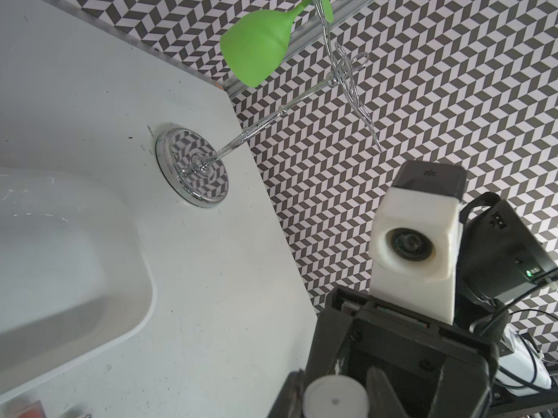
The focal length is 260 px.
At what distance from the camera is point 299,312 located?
0.69 metres

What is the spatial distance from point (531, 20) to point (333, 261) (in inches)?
28.00

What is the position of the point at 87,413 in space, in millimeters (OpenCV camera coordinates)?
(-194, 197, 290)

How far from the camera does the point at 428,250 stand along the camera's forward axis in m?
0.11

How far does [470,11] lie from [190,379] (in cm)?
88.3

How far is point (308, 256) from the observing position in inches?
31.71

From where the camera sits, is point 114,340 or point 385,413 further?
point 114,340

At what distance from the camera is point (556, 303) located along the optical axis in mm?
528

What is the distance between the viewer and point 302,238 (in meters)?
0.81

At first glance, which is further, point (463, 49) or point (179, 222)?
point (463, 49)

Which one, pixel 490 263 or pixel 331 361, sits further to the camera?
pixel 490 263

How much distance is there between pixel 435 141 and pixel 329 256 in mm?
415

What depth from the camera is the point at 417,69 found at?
2.037 feet

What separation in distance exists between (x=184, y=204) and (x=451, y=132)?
2.057 feet

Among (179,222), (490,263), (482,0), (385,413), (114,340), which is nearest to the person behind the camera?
(385,413)

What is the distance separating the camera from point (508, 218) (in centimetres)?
14.6

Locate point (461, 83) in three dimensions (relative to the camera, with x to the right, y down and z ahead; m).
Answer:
(0.439, -0.284, 0.582)

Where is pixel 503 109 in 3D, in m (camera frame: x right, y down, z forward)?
(0.526, -0.221, 0.548)

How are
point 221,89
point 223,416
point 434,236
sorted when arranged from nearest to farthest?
point 434,236 < point 223,416 < point 221,89

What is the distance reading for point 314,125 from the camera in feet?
2.47

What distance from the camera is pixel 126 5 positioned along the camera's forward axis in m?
0.52

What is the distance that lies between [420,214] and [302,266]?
740 mm

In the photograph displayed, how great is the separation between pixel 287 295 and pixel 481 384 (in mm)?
593
